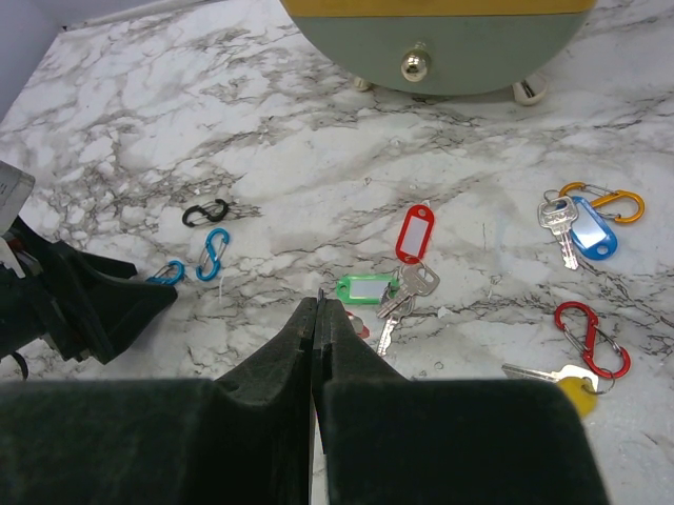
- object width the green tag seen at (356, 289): 22 mm.
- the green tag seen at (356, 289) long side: 48 mm.
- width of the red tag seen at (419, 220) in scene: 22 mm.
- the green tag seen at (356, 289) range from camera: 317 mm.
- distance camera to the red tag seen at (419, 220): 320 mm.
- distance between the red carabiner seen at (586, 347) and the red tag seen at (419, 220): 140 mm.
